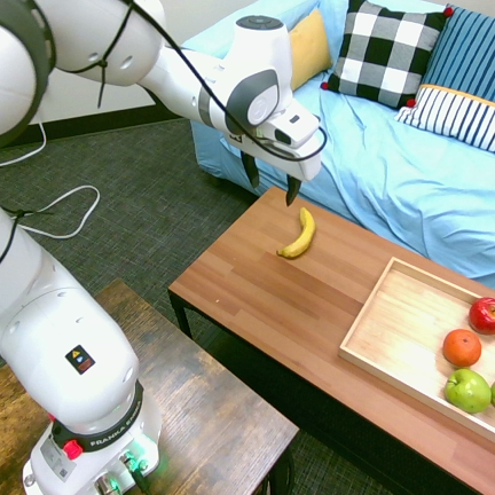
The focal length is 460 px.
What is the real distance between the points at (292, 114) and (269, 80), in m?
0.113
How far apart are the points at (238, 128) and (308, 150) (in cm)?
15.1
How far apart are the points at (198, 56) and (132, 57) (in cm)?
25.4
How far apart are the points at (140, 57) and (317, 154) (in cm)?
40.4
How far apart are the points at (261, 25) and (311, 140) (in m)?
0.199
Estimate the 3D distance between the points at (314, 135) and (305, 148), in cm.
3.2
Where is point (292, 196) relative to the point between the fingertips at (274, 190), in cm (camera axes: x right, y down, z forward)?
3.5, 1.3, -3.6
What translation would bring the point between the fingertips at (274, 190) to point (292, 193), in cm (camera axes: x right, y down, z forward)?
3.4, 0.7, -4.8
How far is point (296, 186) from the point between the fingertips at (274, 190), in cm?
6.7
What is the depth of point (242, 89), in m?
0.623
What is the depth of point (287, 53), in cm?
68.5
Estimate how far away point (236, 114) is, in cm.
63.4
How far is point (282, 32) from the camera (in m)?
0.665
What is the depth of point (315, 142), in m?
0.767
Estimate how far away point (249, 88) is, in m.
0.626
